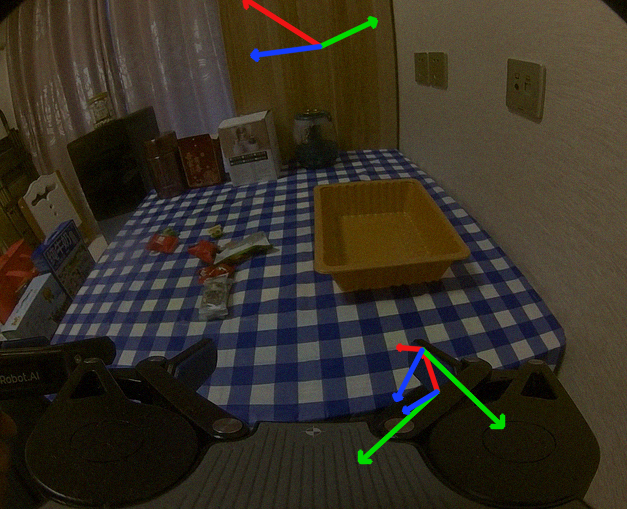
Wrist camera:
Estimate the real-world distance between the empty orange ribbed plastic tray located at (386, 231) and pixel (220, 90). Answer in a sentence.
The actual distance between the empty orange ribbed plastic tray located at (386, 231) and pixel (220, 90) is close to 56.9 inches.

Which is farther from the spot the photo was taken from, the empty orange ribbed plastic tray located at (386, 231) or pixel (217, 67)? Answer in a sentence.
Of the empty orange ribbed plastic tray located at (386, 231) and pixel (217, 67), the one farther from the camera is pixel (217, 67).

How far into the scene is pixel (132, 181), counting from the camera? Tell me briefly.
Pixel (132, 181) appears at a camera distance of 37.0 inches.

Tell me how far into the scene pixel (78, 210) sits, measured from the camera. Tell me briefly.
The depth of pixel (78, 210) is 52.7 inches.

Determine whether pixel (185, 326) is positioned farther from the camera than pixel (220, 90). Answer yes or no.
no

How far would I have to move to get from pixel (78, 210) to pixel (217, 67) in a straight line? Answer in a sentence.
The direct distance between pixel (78, 210) and pixel (217, 67) works out to 46.6 inches.

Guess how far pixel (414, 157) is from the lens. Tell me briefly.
Measured from the camera, pixel (414, 157) is 31.7 inches away.

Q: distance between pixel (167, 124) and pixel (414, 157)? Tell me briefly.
The estimated distance from pixel (414, 157) to pixel (167, 124) is 58.5 inches.

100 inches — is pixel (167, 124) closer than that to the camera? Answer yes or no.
yes

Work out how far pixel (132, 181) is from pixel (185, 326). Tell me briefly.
Pixel (132, 181) and pixel (185, 326) are 33.4 inches apart.

